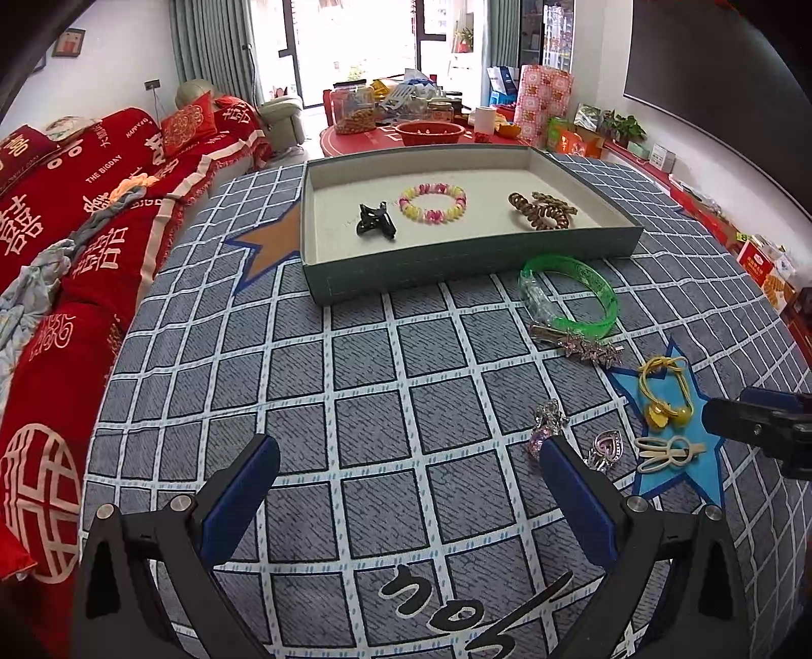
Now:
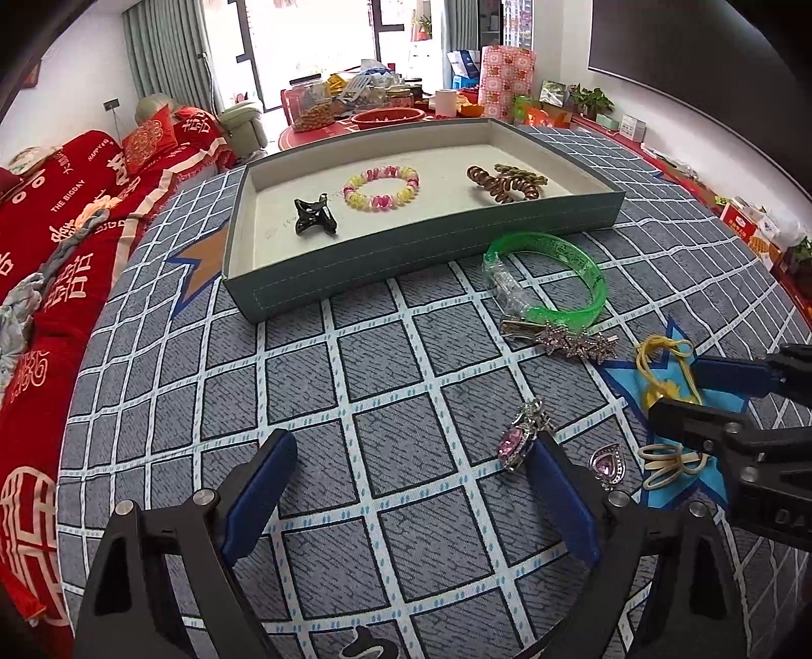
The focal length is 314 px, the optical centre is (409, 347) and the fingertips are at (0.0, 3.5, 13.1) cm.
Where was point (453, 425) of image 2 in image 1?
[490, 402]
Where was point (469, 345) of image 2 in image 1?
[504, 343]
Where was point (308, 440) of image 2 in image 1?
[370, 405]
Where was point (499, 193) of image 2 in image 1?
[535, 219]
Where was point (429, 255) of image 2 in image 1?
[474, 266]
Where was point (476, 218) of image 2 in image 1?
[515, 240]
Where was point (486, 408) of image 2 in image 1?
[516, 391]
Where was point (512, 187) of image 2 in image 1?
[547, 214]
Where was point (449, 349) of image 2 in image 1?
[489, 344]
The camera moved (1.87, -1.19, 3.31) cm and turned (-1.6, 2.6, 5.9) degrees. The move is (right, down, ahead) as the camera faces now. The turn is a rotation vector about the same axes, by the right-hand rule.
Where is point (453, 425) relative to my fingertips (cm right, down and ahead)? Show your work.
Same point in image 1: (490, 402)
Lens distortion: small
With the camera's turn undone = (490, 402) rotated by (1.6, -2.6, -5.9) degrees = (479, 385)
Shift in y = 385 - 425 = -40 px
Pixels from centre = 385 - 347 = 38 px
Depth = (focal length * move down - pixels from centre * move ahead) / shift = (314 * (-1.19) - 38 * 3.31) / (-40) = (-373.66 - 125.78) / (-40) = -499.44 / (-40) = 12.5 cm
Right of the camera = (x - centre x) * depth / focal length = (453 - 409) * 12.5 / 314 = 1.8 cm
Down from the camera = (y - centre y) * depth / focal length = (425 - 347) * 12.5 / 314 = 3.1 cm
Offset = (right, down, depth) - fingertips = (1.8, 3.1, 12.5) - (0.0, 3.5, 13.1) = (1.8, -0.4, -0.6) cm
If I closed now, would that point be between the fingertips? yes
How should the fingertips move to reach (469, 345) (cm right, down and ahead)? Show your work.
Same point in image 1: (504, 343)
Lens distortion: small
With the camera's turn undone = (504, 343) rotated by (1.6, -2.6, -5.9) degrees = (487, 325)
Shift in y = 325 - 345 = -20 px
Pixels from centre = 325 - 347 = -22 px
Depth = (focal length * move down - pixels from centre * move ahead) / shift = (314 * (-1.19) - (-22) * 3.31) / (-20) = (-373.66 - (-72.82)) / (-20) = -300.84 / (-20) = 15.0 cm
Right of the camera = (x - centre x) * depth / focal length = (469 - 409) * 15.0 / 314 = 2.9 cm
Down from the camera = (y - centre y) * depth / focal length = (345 - 347) * 15.0 / 314 = -0.1 cm
Offset = (right, down, depth) - fingertips = (2.9, -0.1, 15.0) - (0.0, 3.5, 13.1) = (2.9, -3.6, 1.9) cm
If I closed now, would that point be between the fingertips? no
